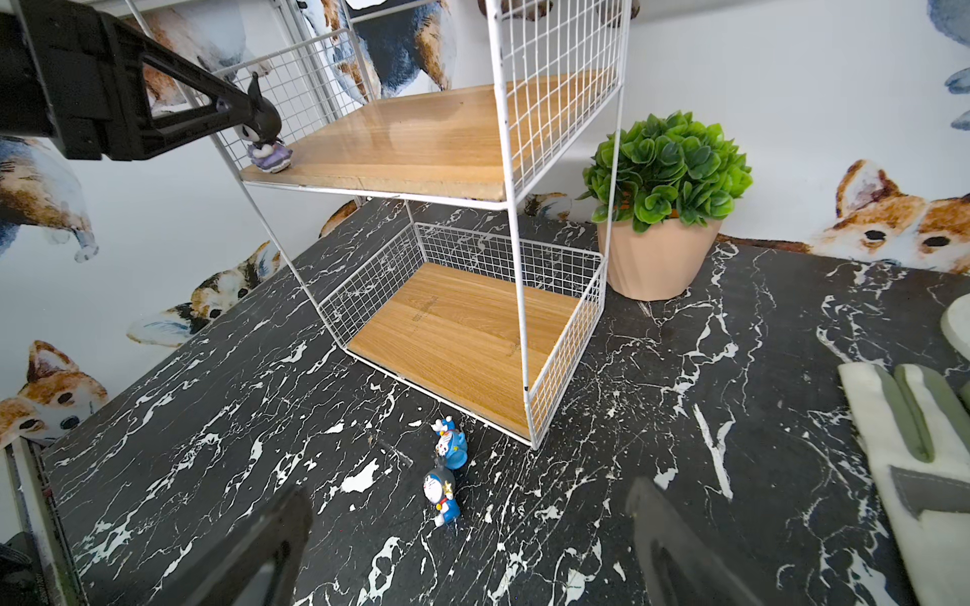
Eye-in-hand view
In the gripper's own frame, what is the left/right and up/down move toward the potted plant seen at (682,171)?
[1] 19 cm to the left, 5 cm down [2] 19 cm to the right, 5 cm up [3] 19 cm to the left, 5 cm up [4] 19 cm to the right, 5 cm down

[2] 19 cm to the right, 5 cm up

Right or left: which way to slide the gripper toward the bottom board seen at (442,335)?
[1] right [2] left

[2] left

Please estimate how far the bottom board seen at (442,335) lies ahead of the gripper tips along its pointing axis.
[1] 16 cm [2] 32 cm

[2] 32 cm

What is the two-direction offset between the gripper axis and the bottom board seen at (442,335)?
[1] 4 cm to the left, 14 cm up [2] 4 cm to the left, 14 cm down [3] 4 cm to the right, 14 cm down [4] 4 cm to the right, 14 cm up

[2] 4 cm to the left, 14 cm down

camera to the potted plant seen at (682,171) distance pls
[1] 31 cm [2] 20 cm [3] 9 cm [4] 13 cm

[1] 31 cm

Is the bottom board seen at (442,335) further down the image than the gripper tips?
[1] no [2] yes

[1] no

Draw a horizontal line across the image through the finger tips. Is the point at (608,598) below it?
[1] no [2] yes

[2] yes

